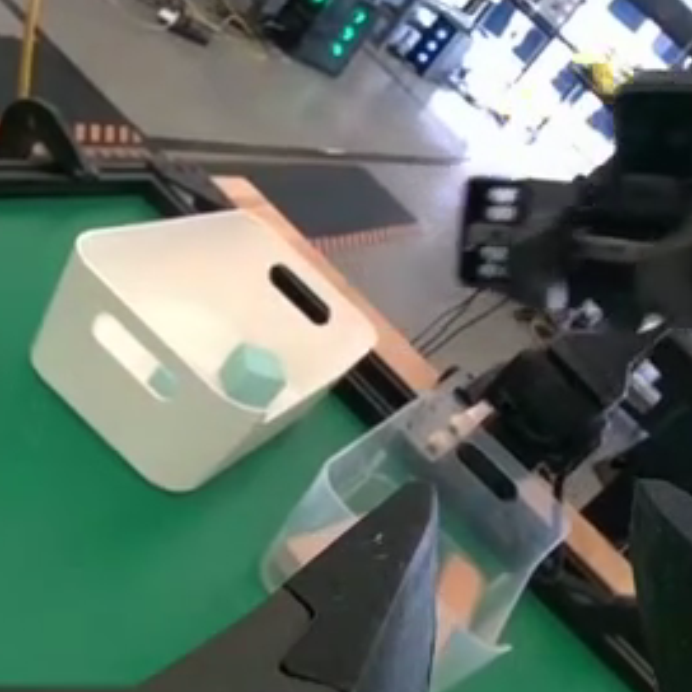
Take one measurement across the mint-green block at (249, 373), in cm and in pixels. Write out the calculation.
True span ~ 4.4 cm
Endpoints: (224, 361), (281, 389)
Span in pixels = sqrt((281 - 224)**2 + (389 - 361)**2) = 64 px
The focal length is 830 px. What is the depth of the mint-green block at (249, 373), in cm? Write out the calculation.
Depth = focal length * true span / span in pixels = 830 * 4.4 / 64 = 57.1 cm
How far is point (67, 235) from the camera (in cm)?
57.3
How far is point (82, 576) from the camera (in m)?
0.389
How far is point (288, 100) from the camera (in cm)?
398.8
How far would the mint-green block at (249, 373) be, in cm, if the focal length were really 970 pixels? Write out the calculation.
Depth = focal length * true span / span in pixels = 970 * 4.4 / 64 = 66.7 cm
